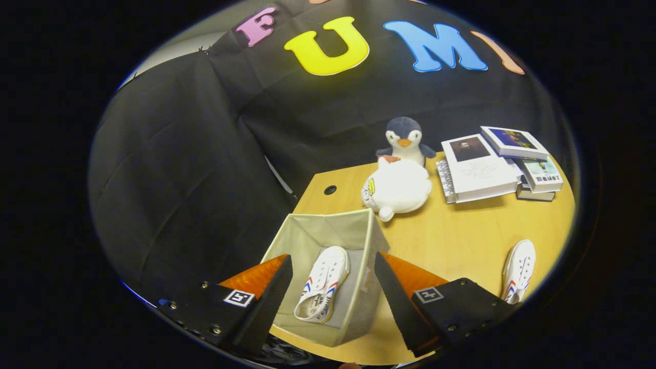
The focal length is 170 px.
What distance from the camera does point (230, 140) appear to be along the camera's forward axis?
723mm

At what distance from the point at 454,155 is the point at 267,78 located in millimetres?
834

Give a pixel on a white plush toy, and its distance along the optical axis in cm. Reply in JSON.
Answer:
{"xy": [397, 189], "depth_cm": 37.0}

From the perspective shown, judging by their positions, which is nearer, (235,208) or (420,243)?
(420,243)

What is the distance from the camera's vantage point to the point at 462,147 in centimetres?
38.9

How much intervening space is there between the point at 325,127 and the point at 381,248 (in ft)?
2.046

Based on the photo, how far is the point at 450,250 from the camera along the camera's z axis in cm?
27.7

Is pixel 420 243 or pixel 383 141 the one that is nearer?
pixel 420 243

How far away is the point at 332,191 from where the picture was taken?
652mm

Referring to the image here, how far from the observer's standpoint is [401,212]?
0.389m

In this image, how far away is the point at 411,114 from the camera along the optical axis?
21.35 inches

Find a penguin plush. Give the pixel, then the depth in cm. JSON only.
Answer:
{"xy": [405, 138], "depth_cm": 39.6}

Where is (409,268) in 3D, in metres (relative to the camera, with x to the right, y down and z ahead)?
(0.059, 0.068, 0.106)

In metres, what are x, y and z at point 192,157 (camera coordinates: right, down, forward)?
(-0.632, -0.177, 0.552)

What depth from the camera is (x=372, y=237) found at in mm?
229

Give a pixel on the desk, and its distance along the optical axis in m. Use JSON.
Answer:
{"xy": [462, 241], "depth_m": 0.274}

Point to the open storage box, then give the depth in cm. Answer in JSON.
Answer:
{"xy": [359, 230], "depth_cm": 30.8}

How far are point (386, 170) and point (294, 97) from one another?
55.8 centimetres

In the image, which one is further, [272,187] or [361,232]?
[272,187]

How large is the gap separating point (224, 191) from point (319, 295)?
69.4 cm

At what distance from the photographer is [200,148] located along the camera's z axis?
58.1cm
